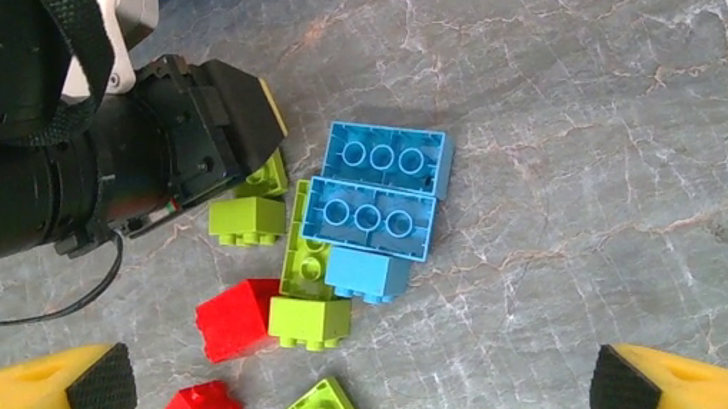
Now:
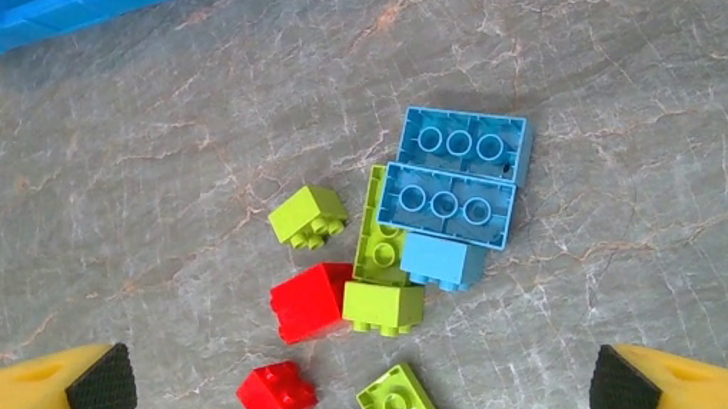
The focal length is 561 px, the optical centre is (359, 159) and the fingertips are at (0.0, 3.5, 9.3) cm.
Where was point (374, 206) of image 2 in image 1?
[300, 221]
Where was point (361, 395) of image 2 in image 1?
out of view
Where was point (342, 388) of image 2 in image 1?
[270, 405]
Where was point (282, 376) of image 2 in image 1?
[208, 396]
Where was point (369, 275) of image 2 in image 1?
[296, 290]
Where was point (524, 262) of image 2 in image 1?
[446, 272]
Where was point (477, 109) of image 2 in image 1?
[401, 124]
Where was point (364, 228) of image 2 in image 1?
[290, 242]
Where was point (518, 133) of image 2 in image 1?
[438, 147]
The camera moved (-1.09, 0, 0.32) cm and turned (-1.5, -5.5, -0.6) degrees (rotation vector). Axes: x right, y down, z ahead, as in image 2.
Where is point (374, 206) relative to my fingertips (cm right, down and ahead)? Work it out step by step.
In image 1: (300, 221)
Lens distortion: small
Without the rotation = (300, 221) rotated by (1.5, 5.5, 0.6) degrees = (354, 206)
Disparity in x = 354 − 374 = -20 px
Pixels from centre = 354 − 359 = -5 px
Depth = (focal length × move right − pixels from centre × move ahead) / disparity = (561 × (-1.09) − (-5) × 0.32) / (-20) = (-611.49 − (-1.6)) / (-20) = -609.89 / (-20) = 30.5 cm
Right of the camera = (x − centre x) × depth / focal length = (374 − 359) × 30.5 / 561 = 0.8 cm
Down from the camera = (y − centre y) × depth / focal length = (206 − 159) × 30.5 / 561 = 2.6 cm
Offset = (right, down, depth) − fingertips = (0.8, 2.6, 30.5) − (0.0, 3.5, 9.3) = (0.8, -0.9, 21.2) cm
Between the fingers? no
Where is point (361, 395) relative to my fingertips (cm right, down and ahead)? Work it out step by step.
In image 1: out of view, so can't triangulate
Depth ≈ 29.3 cm
Right of the camera = (x − centre x) × depth / focal length = (361 − 359) × 29.3 / 561 = 0.1 cm
Down from the camera = (y − centre y) × depth / focal length = (395 − 159) × 29.3 / 561 = 12.3 cm
Offset = (right, down, depth) − fingertips = (0.1, 12.3, 29.3) − (0.0, 3.5, 9.3) = (0.1, 8.8, 20.0) cm
Between the fingers? no
